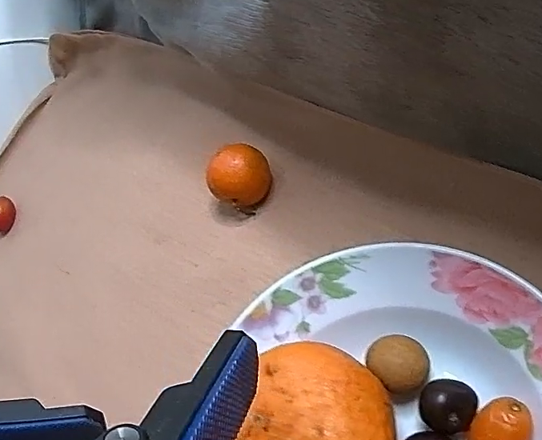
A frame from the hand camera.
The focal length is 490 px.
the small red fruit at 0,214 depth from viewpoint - 16.6 inches.
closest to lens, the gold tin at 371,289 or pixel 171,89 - Can't see any gold tin.
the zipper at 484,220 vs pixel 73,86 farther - Zipper not visible.
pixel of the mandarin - 238,174
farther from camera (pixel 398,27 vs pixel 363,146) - Pixel 363,146.
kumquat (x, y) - 500,433
